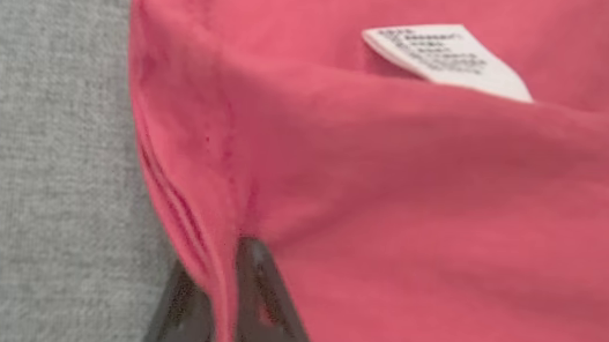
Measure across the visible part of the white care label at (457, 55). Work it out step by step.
Physical size ≈ 3.4 cm
Opposite edges: (363, 35), (510, 67)
Size in the image = √((510 − 363)² + (67 − 35)²) = 150 px
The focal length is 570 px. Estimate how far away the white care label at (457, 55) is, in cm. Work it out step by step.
Depth = focal length × physical size ÷ size in the image = 570 × 3.4 ÷ 150 = 12.9 cm
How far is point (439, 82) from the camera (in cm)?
10.9
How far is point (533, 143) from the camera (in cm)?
11.3
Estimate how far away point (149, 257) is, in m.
0.098
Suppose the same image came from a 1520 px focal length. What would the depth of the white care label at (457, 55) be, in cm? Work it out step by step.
Depth = focal length × physical size ÷ size in the image = 1520 × 3.4 ÷ 150 = 34.5 cm
